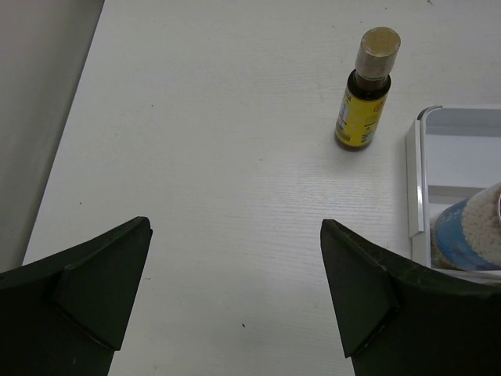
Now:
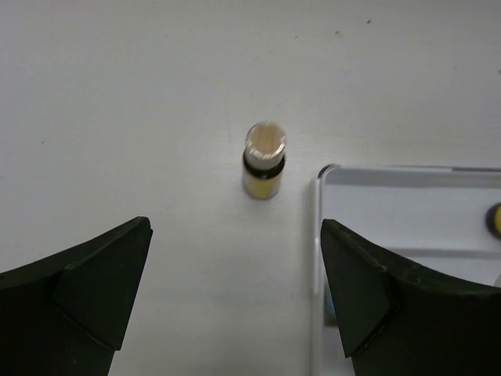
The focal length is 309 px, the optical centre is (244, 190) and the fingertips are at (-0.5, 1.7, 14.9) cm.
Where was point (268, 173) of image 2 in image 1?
[372, 92]
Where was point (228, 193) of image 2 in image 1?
[319, 146]
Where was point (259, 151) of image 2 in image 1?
[372, 49]
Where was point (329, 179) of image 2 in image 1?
[431, 122]
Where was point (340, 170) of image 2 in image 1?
[442, 111]
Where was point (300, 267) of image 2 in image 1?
[396, 217]
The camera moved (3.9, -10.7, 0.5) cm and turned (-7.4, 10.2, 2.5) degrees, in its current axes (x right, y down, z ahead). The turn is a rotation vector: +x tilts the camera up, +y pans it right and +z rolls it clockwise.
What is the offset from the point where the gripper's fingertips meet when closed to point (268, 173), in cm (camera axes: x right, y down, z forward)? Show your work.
Same point in image 1: (372, 92)
Lens distortion: small
Corrected for the turn = (372, 92) rotated by (7.4, -10.2, -2.5) degrees = (311, 48)
Shift in y = 48 - 173 = -125 px
Pixels from centre = 48 - 190 = -142 px
Depth = (focal length * move down - pixels from centre * move ahead) / shift = (309 * (-10.7) - (-142) * 0.5) / (-125) = (-3306.3 - (-71)) / (-125) = -3235.3 / (-125) = 25.9 cm
Right of the camera = (x - centre x) * depth / focal length = (268 - 244) * 25.9 / 309 = 2.0 cm
Down from the camera = (y - centre y) * depth / focal length = (173 - 190) * 25.9 / 309 = -1.4 cm
From the fingertips = (right, down, depth) - fingertips = (2.0, -1.4, 25.9) - (-0.5, 1.7, 14.9) = (2.5, -3.1, 11.0) cm
If I closed now, would that point be between the fingertips? no
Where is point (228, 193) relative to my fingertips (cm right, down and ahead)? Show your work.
Same point in image 1: (319, 146)
Lens distortion: small
Corrected for the turn = (319, 146) rotated by (7.4, -10.2, -2.5) degrees = (261, 104)
Shift in y = 104 - 193 = -89 px
Pixels from centre = 104 - 190 = -86 px
Depth = (focal length * move down - pixels from centre * move ahead) / shift = (309 * (-10.7) - (-86) * 0.5) / (-89) = (-3306.3 - (-43)) / (-89) = -3263.3 / (-89) = 36.7 cm
Right of the camera = (x - centre x) * depth / focal length = (228 - 244) * 36.7 / 309 = -1.9 cm
Down from the camera = (y - centre y) * depth / focal length = (193 - 190) * 36.7 / 309 = 0.4 cm
From the fingertips = (right, down, depth) - fingertips = (-1.9, 0.4, 36.7) - (-0.5, 1.7, 14.9) = (-1.4, -1.3, 21.8) cm
If I closed now, would that point be between the fingertips? no
